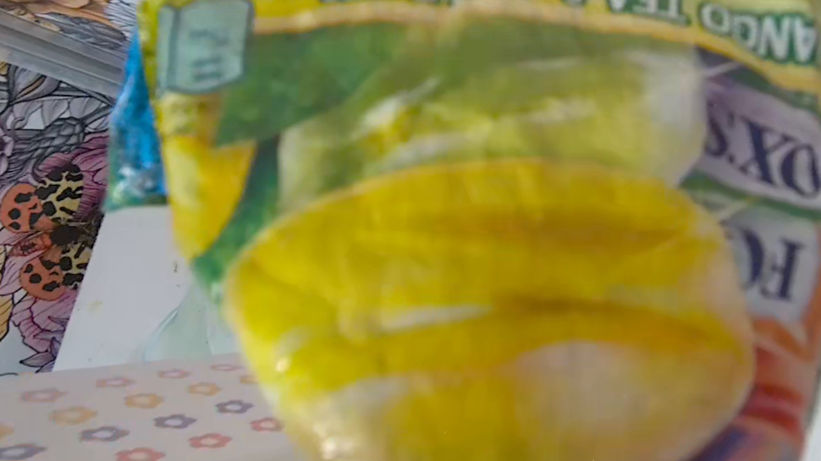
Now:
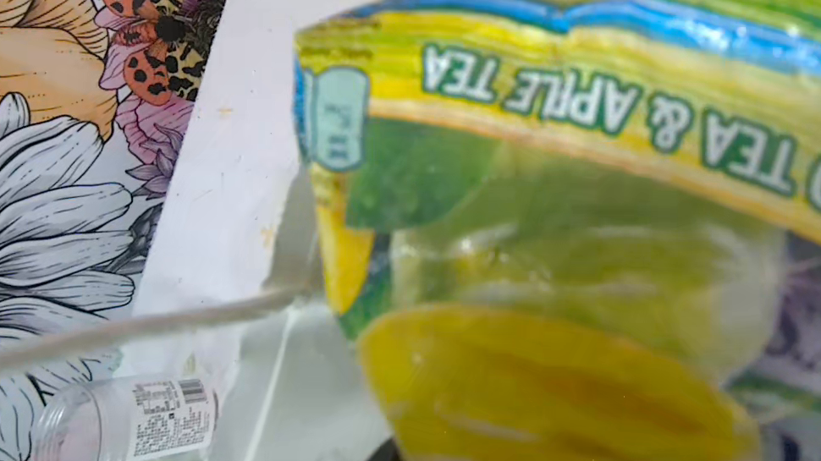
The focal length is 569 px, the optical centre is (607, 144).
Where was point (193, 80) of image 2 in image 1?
[83, 275]
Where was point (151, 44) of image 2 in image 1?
[46, 250]
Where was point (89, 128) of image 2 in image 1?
out of view
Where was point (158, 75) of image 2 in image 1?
[52, 275]
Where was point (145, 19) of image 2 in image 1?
[40, 231]
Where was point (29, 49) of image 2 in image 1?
out of view
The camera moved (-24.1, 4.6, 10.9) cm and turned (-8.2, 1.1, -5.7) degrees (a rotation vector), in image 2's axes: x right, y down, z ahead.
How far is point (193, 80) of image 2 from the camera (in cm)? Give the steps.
Match in image 1: (83, 275)
Lens distortion: small, but non-square pixels can throw off triangulation
Depth ~ 61.4 cm
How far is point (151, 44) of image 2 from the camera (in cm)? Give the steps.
Match in image 1: (46, 250)
Lens distortion: small, but non-square pixels can throw off triangulation
Depth ~ 57.4 cm
